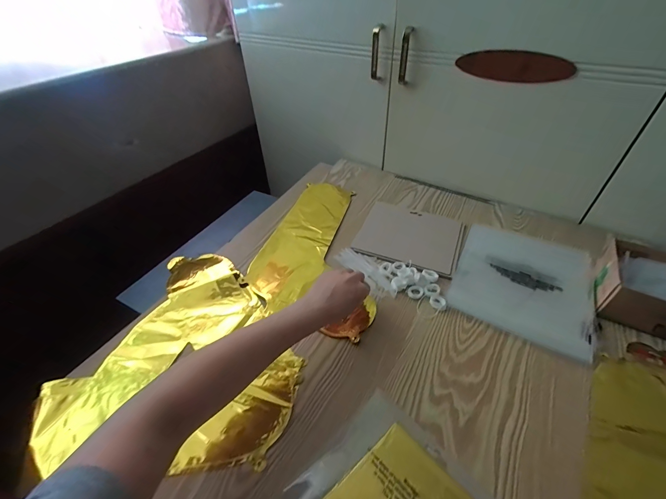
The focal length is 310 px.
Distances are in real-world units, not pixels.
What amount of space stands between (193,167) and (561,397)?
42.52 inches

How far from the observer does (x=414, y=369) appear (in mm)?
440

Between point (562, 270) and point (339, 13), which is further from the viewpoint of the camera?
point (339, 13)

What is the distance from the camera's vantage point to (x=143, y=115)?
2.916 feet

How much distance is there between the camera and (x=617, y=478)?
0.348 meters

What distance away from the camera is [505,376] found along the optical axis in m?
0.431

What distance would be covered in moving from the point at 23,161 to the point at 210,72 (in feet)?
1.972

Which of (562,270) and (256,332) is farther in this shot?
(562,270)

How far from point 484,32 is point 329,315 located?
0.637 metres

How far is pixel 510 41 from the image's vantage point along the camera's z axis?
612 millimetres

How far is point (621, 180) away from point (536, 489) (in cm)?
57.8

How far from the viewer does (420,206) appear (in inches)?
28.33

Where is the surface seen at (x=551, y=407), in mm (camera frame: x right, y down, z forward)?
(284, 206, 400)

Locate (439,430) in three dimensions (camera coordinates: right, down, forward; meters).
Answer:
(0.132, 0.225, 0.383)

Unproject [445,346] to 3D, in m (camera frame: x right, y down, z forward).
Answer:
(0.171, 0.146, 0.466)

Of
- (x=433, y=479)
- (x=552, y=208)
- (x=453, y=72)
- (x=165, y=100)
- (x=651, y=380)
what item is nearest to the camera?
(x=433, y=479)

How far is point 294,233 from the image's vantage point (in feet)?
2.110

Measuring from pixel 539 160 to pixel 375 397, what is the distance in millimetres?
585

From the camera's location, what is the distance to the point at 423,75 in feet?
2.116

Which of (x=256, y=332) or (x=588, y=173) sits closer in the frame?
(x=256, y=332)

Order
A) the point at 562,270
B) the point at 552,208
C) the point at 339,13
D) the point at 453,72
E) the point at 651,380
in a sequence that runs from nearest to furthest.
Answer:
the point at 651,380 → the point at 562,270 → the point at 453,72 → the point at 552,208 → the point at 339,13

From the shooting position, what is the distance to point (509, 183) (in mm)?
692

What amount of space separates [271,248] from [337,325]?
8.71 inches
